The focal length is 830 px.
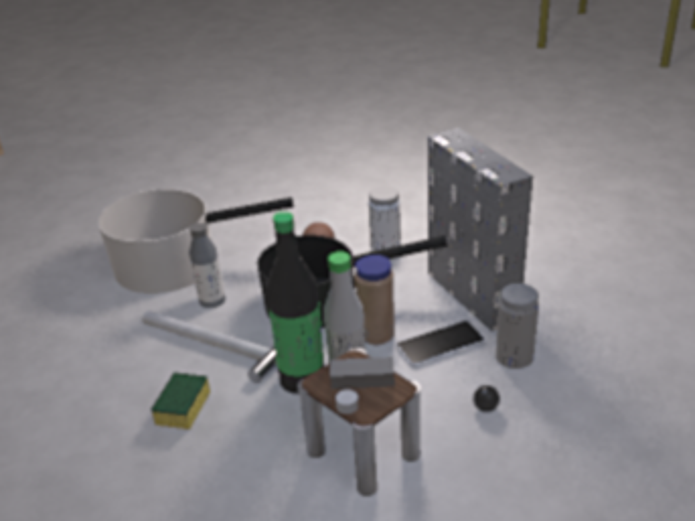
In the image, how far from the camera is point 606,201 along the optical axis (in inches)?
70.30

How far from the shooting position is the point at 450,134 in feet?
4.703

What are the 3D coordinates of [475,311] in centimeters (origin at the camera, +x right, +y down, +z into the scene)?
(22.5, 8.9, 145.5)

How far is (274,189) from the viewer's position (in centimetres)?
190.9

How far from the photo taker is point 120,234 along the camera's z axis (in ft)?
5.496

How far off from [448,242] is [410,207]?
1.137ft

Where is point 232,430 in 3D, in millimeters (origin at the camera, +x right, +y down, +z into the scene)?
(-176, 258, 1255)

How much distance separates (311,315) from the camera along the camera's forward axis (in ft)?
4.082

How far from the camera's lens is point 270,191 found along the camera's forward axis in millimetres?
1902

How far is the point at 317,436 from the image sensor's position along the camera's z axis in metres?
1.172

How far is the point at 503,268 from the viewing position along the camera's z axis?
4.463 ft

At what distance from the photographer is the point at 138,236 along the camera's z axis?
5.617 feet

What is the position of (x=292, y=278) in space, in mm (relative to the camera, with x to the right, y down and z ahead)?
(-79, 27, 1211)

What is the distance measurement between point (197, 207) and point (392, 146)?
1.946 ft

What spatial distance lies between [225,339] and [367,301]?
253 millimetres
